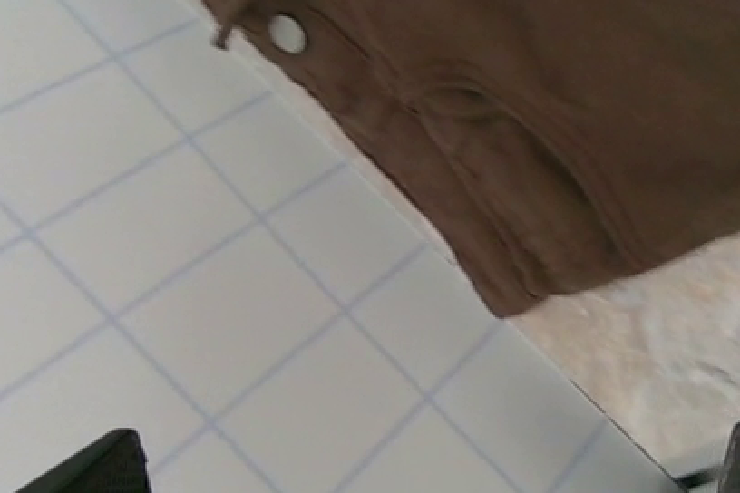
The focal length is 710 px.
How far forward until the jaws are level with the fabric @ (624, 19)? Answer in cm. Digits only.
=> 14.6
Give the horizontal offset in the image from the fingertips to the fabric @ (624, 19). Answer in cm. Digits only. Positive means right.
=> 5.8
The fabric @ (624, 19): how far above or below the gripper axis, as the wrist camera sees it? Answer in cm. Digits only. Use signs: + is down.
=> -3.1
